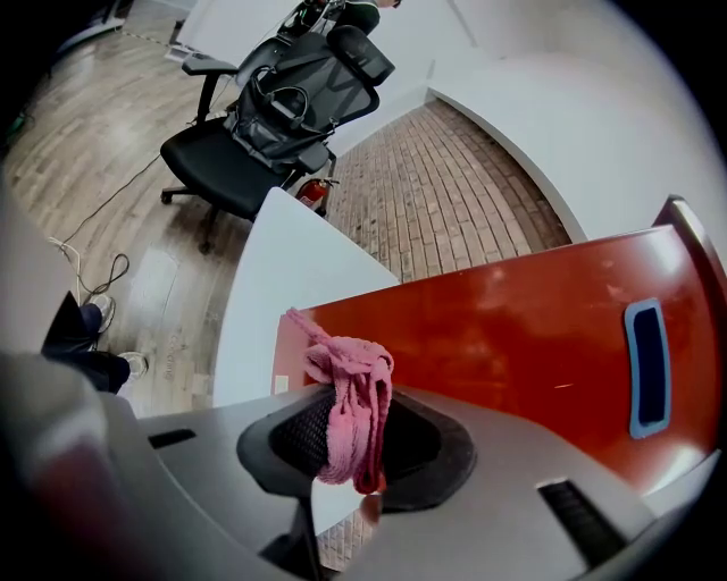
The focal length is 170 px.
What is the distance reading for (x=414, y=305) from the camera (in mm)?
129

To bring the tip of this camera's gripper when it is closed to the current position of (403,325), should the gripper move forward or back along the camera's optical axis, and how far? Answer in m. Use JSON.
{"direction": "forward", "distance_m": 0.022}

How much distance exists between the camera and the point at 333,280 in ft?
1.404

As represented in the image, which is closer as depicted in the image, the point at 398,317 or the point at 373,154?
the point at 398,317

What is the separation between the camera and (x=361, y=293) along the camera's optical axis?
0.517 m

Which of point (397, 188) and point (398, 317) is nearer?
point (398, 317)

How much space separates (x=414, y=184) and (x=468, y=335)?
1.108m

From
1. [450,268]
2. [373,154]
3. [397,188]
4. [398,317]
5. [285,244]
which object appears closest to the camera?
[398,317]

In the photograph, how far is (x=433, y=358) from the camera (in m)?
0.107

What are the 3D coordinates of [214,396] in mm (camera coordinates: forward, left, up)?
(186, 212, -146)

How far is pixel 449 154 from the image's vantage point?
80.0 cm

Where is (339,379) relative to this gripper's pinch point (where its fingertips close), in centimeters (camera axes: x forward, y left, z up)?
(-1.6, 0.4, 0.7)

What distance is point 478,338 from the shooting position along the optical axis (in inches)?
3.65

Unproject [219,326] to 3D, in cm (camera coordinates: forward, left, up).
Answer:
(75.7, 73.3, -15.2)

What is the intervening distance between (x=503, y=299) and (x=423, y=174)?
113.7 cm

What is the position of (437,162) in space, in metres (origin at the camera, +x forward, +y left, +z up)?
(0.838, -0.483, 0.824)

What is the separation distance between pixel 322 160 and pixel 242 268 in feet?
1.701

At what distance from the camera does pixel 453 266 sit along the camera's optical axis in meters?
0.633

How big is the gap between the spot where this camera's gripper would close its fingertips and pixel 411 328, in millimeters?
58

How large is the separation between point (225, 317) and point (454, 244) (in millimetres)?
789

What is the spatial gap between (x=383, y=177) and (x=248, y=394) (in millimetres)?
1418

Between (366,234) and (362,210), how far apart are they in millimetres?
248

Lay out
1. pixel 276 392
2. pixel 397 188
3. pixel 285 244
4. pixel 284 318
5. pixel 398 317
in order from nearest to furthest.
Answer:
pixel 398 317 < pixel 276 392 < pixel 284 318 < pixel 285 244 < pixel 397 188

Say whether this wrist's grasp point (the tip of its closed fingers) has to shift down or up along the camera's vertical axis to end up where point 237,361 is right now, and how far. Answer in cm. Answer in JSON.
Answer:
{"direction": "down", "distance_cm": 4.6}

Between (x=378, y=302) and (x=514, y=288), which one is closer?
(x=514, y=288)

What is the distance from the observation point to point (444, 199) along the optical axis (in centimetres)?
74.3

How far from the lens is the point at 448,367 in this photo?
9.9 cm
